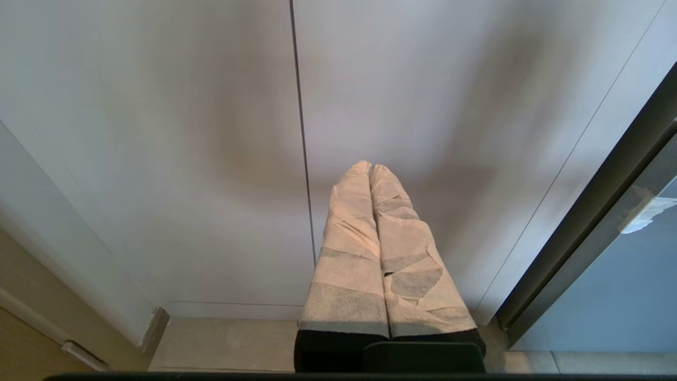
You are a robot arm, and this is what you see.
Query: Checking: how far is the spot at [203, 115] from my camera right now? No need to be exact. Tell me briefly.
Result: 52 cm from the camera.
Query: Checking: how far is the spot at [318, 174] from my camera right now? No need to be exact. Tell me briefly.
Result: 61 cm from the camera.
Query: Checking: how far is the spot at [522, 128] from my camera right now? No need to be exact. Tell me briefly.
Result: 54 cm from the camera.
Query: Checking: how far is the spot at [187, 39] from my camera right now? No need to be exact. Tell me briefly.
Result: 44 cm from the camera.
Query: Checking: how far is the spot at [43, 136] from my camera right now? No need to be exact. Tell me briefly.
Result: 54 cm from the camera.
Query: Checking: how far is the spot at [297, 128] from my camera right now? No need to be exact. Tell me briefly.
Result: 54 cm from the camera.
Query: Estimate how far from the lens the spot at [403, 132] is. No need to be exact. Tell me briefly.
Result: 55 cm, roughly.
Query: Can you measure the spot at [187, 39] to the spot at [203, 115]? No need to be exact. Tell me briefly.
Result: About 11 cm, straight-line.
